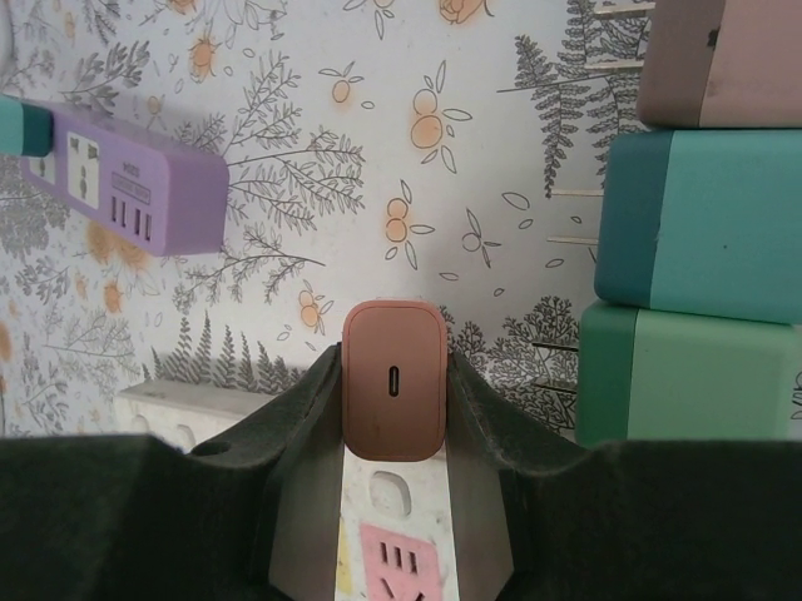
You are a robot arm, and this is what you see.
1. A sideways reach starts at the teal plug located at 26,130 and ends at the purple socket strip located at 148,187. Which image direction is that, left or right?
Right
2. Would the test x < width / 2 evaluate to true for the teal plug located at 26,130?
Yes
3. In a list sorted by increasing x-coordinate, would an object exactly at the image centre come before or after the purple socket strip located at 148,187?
After
